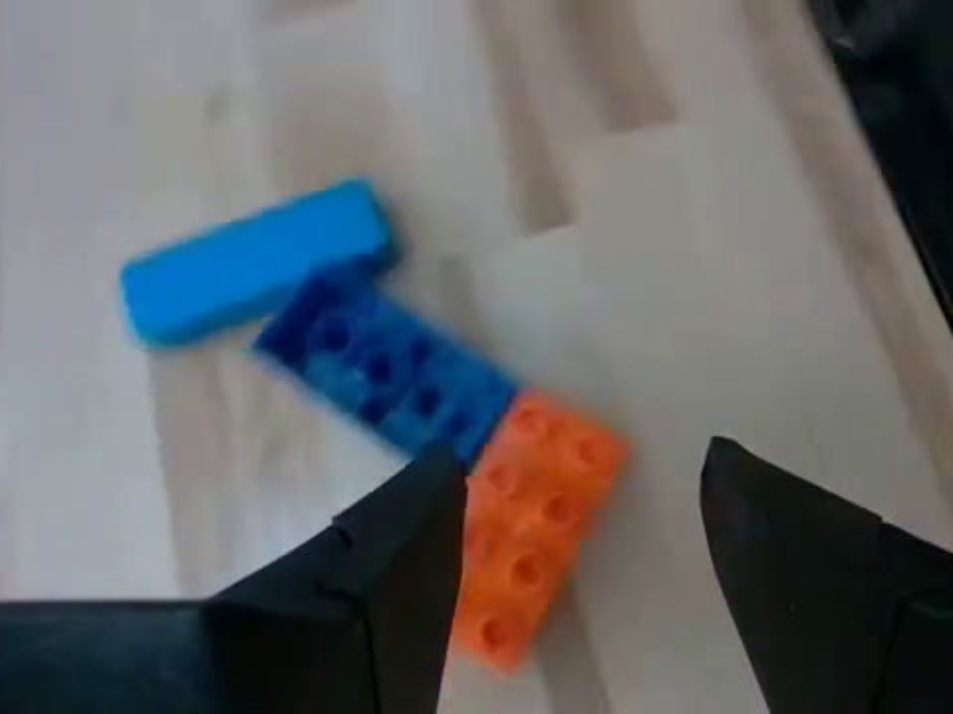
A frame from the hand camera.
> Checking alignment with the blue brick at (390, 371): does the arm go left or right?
left
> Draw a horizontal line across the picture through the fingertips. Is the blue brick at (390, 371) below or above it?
above
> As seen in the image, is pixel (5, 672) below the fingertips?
yes
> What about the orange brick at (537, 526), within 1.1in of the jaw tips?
no
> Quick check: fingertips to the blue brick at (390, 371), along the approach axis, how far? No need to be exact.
roughly 0.06m
